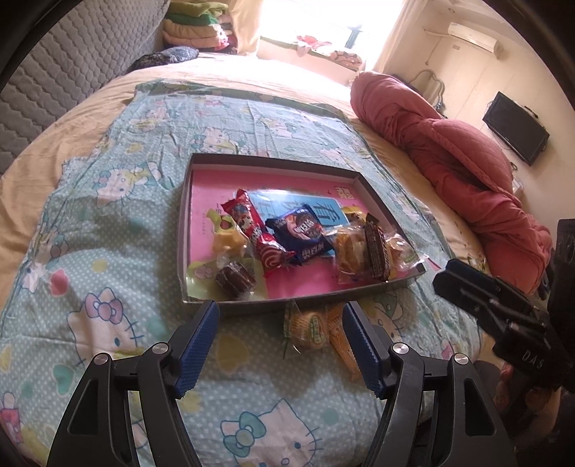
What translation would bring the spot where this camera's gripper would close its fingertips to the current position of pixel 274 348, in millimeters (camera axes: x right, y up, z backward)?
(-8, -57, -54)

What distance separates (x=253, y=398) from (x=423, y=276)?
0.307 meters

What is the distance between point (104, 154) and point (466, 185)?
954 mm

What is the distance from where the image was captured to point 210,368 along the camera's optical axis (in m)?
0.154

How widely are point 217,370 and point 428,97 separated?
4.065 m

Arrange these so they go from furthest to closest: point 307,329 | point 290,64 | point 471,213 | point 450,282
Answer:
1. point 290,64
2. point 471,213
3. point 307,329
4. point 450,282

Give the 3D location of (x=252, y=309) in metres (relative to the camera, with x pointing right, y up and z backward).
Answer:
(-0.026, -0.054, -0.182)

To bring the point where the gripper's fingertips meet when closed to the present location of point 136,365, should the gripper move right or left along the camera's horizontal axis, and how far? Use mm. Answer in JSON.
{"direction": "left", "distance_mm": 57}

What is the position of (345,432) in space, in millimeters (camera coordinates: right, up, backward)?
(56, -169, -142)

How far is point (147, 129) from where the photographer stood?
1.080ft

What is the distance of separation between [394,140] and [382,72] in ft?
8.178

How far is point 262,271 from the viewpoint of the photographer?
0.713 ft

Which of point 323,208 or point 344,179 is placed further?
point 344,179

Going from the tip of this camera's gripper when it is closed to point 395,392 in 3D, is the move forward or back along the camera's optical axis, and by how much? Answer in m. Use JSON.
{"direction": "back", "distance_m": 0.077}

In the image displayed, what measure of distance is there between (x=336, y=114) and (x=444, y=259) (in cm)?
60.2

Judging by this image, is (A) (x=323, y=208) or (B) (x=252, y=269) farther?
(A) (x=323, y=208)

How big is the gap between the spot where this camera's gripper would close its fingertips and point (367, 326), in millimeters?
55

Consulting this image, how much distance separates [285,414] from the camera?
0.146 meters

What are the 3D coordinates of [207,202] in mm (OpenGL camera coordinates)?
(-95, 56, -266)

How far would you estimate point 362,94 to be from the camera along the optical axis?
690mm

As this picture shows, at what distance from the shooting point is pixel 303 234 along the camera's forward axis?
241 mm

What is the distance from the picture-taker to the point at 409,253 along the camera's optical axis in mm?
266

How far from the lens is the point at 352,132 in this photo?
0.623 m

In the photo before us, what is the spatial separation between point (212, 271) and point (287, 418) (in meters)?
0.146

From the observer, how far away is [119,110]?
33.9 centimetres

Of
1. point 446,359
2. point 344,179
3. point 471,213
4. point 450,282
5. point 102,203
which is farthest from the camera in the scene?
point 471,213

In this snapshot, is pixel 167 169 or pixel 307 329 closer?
pixel 307 329
